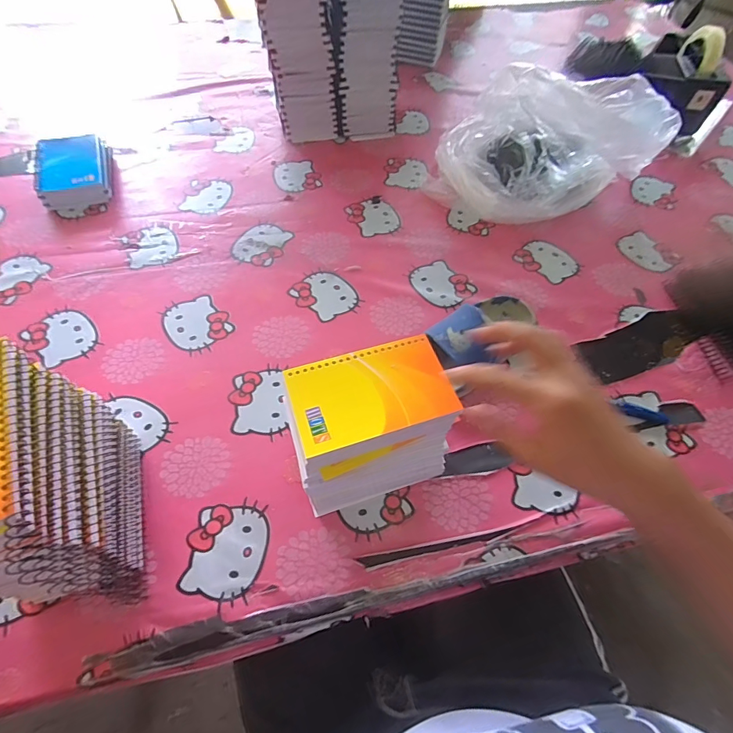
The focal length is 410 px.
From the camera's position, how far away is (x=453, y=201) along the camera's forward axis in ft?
2.054

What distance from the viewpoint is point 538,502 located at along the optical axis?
40.6 centimetres

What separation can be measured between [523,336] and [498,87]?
528 millimetres

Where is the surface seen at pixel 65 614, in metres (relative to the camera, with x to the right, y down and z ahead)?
(-0.254, 0.209, 0.345)

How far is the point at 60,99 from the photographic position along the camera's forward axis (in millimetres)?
757

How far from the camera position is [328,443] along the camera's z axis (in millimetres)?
312

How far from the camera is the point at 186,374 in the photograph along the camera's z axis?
47.0 cm

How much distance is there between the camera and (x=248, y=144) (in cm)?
70.8

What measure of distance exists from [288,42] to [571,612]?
835 millimetres

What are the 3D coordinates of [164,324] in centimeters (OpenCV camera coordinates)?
(-24.9, -5.1, 50.4)

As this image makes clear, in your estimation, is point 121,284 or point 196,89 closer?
point 121,284

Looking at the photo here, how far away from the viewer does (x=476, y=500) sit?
40.7cm

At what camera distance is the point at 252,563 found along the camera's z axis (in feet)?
1.211

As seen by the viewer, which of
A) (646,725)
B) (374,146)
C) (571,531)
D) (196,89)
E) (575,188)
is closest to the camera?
(646,725)

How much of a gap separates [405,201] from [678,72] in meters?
0.575

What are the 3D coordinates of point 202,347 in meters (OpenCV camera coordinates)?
(-0.197, -0.023, 0.490)

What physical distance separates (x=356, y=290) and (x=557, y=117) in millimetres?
375

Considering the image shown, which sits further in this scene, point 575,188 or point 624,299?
point 575,188

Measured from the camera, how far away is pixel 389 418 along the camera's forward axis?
12.79 inches

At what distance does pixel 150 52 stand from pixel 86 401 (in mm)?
924

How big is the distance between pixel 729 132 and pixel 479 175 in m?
0.606

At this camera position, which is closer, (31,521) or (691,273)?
(31,521)

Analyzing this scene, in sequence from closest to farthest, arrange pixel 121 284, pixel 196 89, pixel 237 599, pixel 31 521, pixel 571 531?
pixel 31 521 → pixel 237 599 → pixel 571 531 → pixel 121 284 → pixel 196 89
